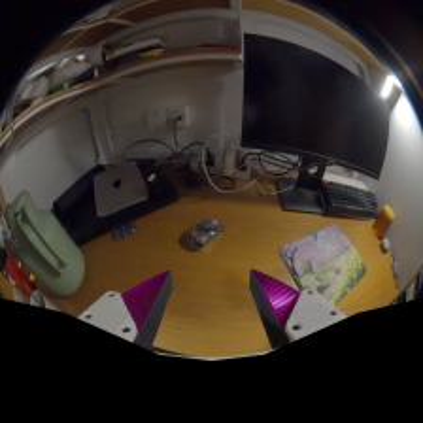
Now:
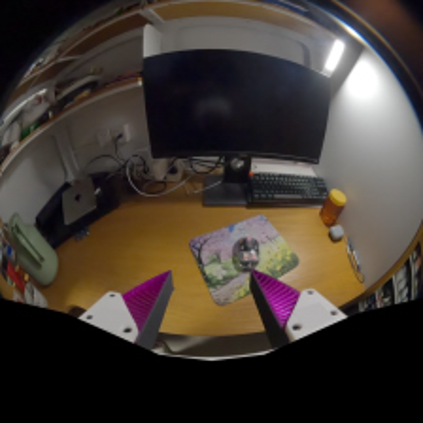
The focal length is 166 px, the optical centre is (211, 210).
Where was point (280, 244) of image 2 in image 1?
[353, 254]
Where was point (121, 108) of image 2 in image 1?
[183, 88]
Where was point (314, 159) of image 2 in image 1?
[376, 174]
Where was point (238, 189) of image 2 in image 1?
[311, 196]
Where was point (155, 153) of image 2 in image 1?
[244, 142]
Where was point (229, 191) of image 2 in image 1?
[304, 197]
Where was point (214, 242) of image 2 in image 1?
[303, 251]
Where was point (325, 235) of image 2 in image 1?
[378, 246]
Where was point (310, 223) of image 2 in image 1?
[368, 235]
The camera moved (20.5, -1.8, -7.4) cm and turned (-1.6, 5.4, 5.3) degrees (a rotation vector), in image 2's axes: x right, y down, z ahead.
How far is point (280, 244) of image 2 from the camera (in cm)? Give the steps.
Match in image 1: (353, 254)
Lens distortion: too large to triangulate
Depth by eye ≈ 46.4 cm
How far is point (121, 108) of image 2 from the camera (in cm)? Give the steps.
Match in image 1: (183, 88)
Lens distortion: too large to triangulate
Depth by eye ≈ 54.8 cm
